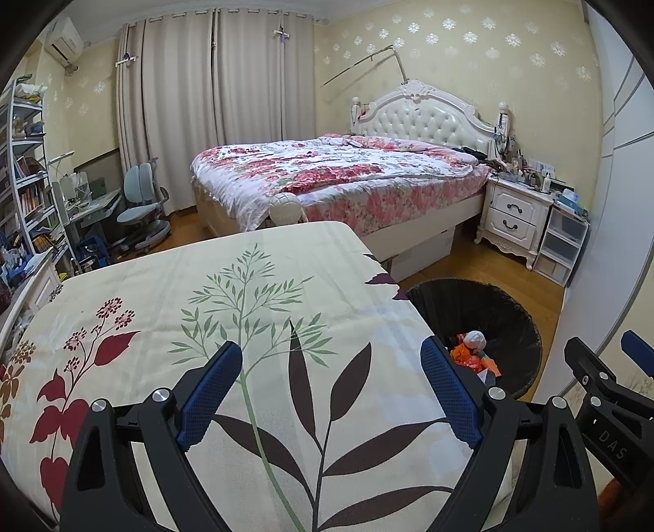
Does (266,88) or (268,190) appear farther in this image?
(266,88)

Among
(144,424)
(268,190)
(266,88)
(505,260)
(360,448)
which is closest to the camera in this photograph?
(144,424)

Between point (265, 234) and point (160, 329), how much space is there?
0.877 ft

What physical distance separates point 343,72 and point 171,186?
2.564m

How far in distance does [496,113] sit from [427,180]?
138.1 cm

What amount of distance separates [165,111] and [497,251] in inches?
134.83

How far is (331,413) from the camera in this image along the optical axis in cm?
18.5

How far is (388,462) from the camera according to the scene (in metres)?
0.146

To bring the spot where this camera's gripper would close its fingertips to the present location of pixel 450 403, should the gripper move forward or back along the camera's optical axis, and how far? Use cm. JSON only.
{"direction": "back", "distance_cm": 5.3}

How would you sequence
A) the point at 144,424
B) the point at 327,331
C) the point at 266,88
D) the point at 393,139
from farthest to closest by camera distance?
the point at 266,88
the point at 393,139
the point at 327,331
the point at 144,424

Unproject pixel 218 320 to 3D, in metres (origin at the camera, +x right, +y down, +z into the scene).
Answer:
(-0.130, 0.053, 0.272)

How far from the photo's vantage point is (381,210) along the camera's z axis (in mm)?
946

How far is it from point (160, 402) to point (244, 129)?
122.75 inches

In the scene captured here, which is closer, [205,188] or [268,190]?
[268,190]

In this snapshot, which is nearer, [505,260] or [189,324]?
[189,324]

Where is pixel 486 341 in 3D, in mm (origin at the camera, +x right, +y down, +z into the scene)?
(324, 136, 430)

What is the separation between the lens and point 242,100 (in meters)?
2.265

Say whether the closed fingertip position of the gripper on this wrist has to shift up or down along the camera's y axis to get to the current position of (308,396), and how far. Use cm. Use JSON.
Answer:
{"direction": "down", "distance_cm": 6.9}

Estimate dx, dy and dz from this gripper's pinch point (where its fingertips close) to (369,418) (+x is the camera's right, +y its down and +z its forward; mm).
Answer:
(34, 82, 50)

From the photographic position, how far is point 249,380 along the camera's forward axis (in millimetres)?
209

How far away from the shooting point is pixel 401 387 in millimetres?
204

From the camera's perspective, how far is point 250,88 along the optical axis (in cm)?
224.4

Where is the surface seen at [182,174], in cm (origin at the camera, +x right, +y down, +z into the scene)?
(-162.9, -111.3, 228.9)

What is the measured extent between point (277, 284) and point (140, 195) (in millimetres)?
2453

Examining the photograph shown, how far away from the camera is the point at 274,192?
71.6cm

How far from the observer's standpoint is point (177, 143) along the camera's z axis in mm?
2082

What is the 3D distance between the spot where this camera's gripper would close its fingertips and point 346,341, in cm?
12.7
